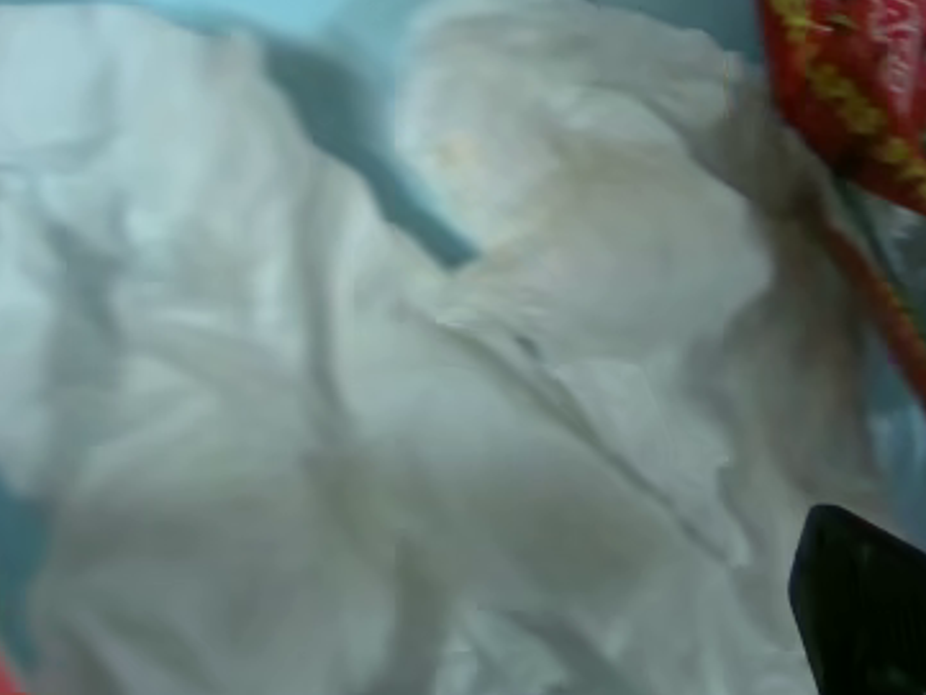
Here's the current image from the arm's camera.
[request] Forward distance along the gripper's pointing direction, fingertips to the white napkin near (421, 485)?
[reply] 1.1 in
